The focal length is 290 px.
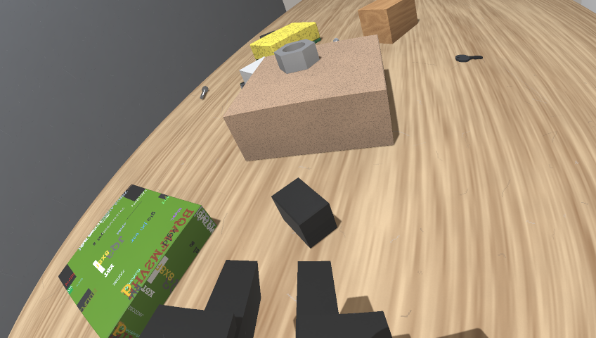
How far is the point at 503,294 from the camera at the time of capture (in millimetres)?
123

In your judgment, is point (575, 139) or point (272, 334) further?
point (575, 139)

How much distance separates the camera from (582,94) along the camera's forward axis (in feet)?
0.672

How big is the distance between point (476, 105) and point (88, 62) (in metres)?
0.800

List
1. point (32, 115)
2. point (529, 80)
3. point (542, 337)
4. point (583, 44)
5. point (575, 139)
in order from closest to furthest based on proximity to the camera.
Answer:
1. point (542, 337)
2. point (575, 139)
3. point (529, 80)
4. point (583, 44)
5. point (32, 115)

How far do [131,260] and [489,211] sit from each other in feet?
0.859

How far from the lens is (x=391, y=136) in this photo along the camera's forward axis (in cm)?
23.6

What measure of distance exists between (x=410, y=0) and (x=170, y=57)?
2.380ft

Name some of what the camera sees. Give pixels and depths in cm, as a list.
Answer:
- key [467, 58]: 31.4 cm
- box [135, 260]: 19.0 cm
- nut [296, 57]: 26.9 cm
- block [305, 212]: 17.9 cm
- sponge [284, 37]: 46.4 cm
- bolt [204, 91]: 47.3 cm

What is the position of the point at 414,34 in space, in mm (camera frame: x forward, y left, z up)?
(424, -194, 225)

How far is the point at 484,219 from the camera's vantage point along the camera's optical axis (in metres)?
0.162

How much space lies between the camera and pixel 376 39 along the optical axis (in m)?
0.290

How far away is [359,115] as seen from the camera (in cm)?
22.8

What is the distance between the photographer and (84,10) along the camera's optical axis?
1.722ft

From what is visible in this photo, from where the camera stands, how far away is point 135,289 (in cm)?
16.9

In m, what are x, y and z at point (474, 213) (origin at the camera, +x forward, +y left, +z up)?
(0.168, -0.117, -0.030)

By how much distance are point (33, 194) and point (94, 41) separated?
0.407 metres

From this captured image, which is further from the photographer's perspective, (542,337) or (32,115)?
(32,115)
